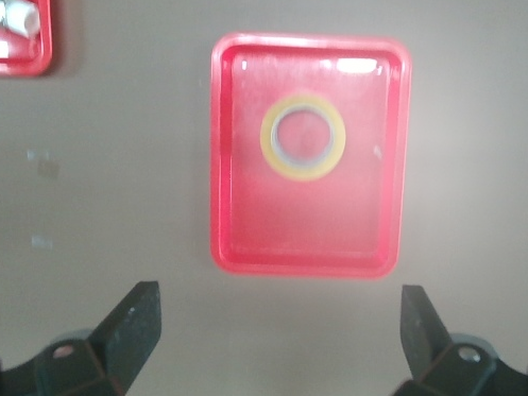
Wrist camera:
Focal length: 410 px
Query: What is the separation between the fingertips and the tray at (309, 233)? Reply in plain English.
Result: It measures 0.445 meters.
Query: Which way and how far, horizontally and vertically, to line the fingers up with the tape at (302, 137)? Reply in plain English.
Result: Correction is 0.001 meters right and 0.021 meters up.
